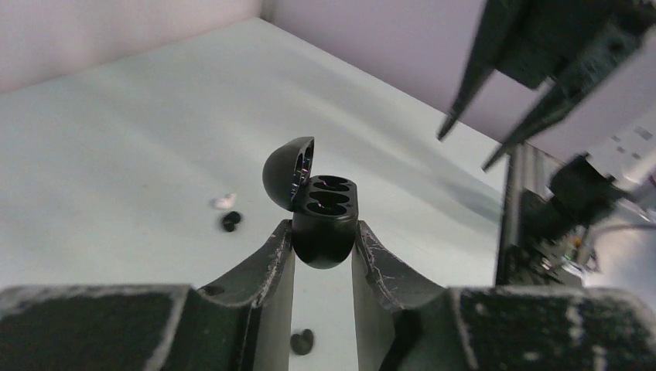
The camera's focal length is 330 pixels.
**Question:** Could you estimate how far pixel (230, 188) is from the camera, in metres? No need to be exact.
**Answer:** Somewhere near 0.45 metres.

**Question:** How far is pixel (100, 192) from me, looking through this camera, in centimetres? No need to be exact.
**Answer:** 39 centimetres, roughly.

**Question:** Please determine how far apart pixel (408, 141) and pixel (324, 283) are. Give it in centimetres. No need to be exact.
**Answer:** Best guess: 37 centimetres.

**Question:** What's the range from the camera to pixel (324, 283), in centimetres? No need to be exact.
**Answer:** About 39 centimetres.

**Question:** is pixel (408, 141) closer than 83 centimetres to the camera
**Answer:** yes

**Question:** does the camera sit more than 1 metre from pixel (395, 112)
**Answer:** no

